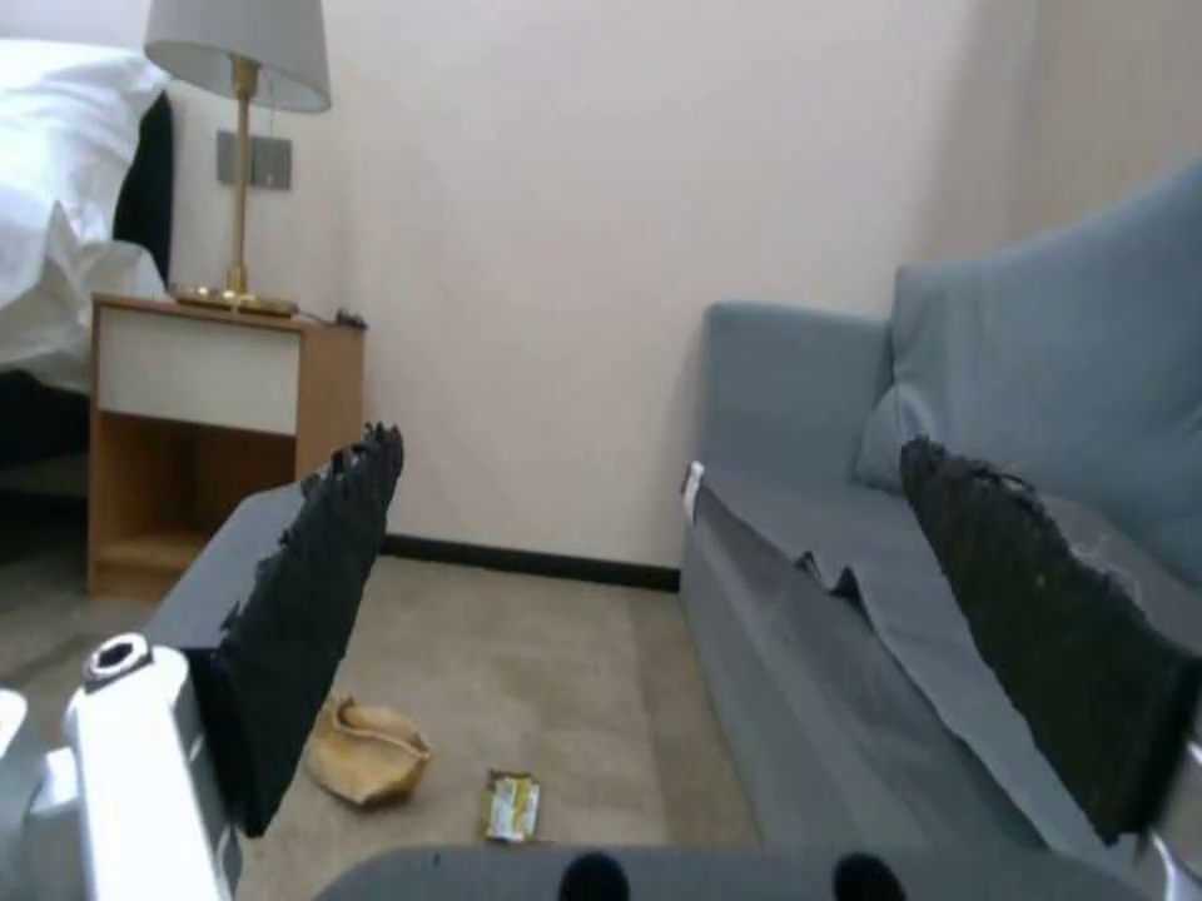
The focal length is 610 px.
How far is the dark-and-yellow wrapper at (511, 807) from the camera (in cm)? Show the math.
Real size: about 7.4 cm
Edges: (482, 804), (538, 810)
Size in pixels = sqrt((538 - 482)^2 + (810 - 804)^2) = 56 px
Distance from the camera = focal length * real size / size in pixels = 610 * 7.4 / 56 = 80.6 cm
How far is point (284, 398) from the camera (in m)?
1.162
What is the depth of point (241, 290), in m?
1.272
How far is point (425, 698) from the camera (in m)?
1.024
